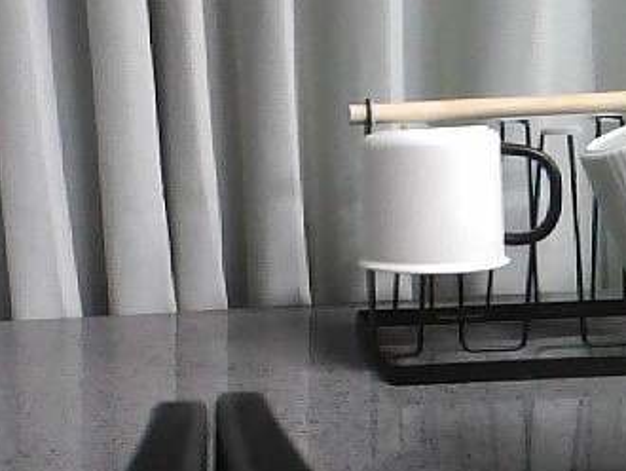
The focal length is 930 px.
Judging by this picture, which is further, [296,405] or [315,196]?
[315,196]

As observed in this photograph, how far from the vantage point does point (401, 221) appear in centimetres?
58.7

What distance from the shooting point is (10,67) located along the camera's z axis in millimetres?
728

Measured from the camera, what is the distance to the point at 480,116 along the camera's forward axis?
653 mm

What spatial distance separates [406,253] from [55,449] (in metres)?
0.241

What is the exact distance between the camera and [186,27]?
2.462 feet

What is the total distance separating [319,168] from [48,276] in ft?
0.823

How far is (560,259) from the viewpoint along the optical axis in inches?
29.50

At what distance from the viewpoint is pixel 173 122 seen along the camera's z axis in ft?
2.519

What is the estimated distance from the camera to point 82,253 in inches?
31.26

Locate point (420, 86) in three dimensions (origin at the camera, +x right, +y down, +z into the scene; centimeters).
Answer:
(9.2, -13.0, 82.1)

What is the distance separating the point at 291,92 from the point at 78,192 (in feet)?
0.660

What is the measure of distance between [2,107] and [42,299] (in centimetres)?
16.4

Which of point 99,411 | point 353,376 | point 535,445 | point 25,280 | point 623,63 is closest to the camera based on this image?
point 535,445

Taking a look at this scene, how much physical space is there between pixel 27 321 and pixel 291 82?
0.987 feet

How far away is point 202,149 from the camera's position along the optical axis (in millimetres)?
773

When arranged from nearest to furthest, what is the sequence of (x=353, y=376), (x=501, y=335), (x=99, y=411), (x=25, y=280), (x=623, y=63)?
(x=99, y=411) → (x=353, y=376) → (x=501, y=335) → (x=25, y=280) → (x=623, y=63)

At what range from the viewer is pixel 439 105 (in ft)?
2.134

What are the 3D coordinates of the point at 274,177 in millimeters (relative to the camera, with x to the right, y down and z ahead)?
(-33, -49, 792)

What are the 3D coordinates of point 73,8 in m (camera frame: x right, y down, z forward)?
(-0.198, -0.187, 0.755)

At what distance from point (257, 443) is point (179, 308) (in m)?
0.709

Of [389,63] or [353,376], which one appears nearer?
[353,376]

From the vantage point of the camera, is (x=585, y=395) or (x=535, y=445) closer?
(x=535, y=445)
